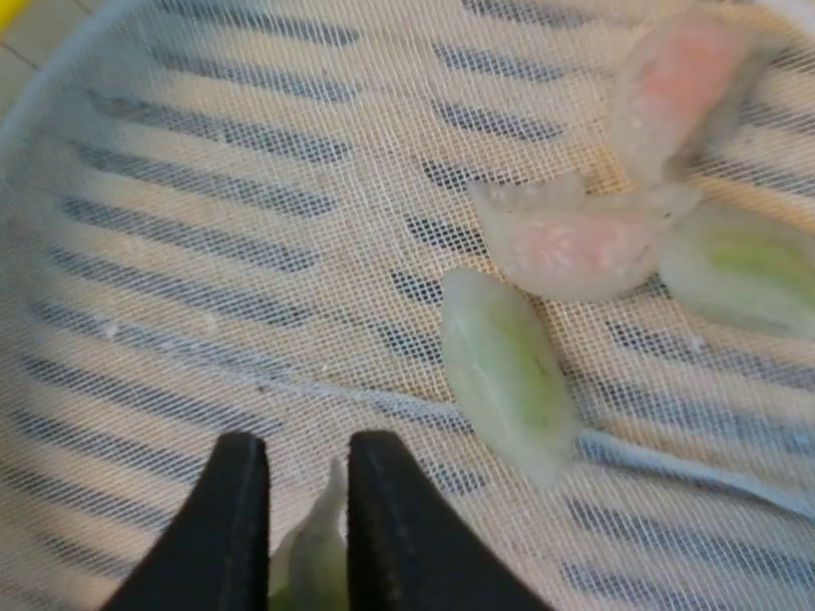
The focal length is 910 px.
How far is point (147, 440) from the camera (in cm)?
22.6
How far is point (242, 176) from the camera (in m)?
0.23
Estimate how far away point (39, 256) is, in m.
0.23
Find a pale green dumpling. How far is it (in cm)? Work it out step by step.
Location: (754, 276)
Edges: (770, 333), (795, 228)
Size in the image = √((795 − 770)² + (333 − 228)²) = 108 px
Actual size ≈ 2.3 cm
Depth = focal length × actual size / size in the image = 910 × 2.3 / 108 = 19.4 cm
